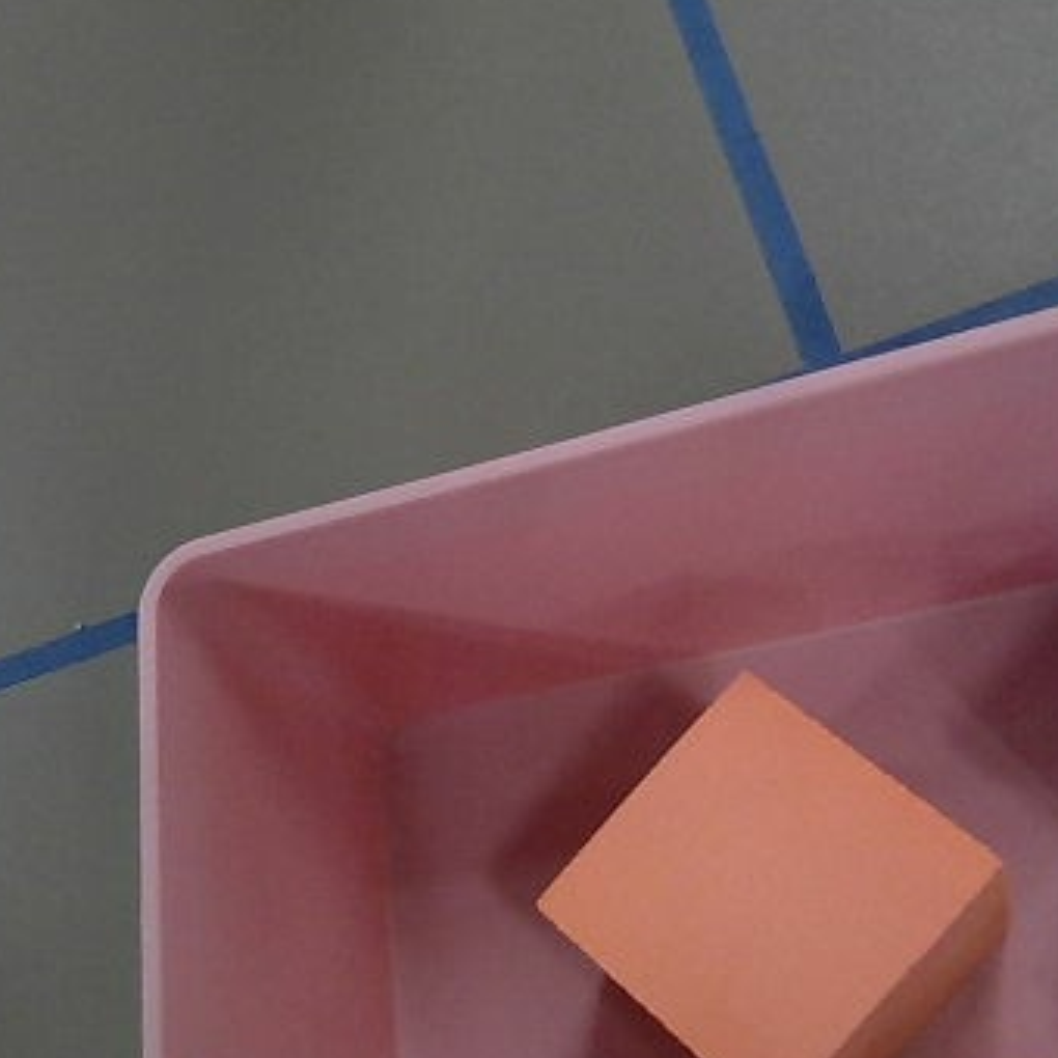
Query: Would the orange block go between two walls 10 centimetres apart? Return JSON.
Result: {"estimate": true}
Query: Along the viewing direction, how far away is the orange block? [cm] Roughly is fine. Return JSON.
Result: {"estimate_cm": 27}
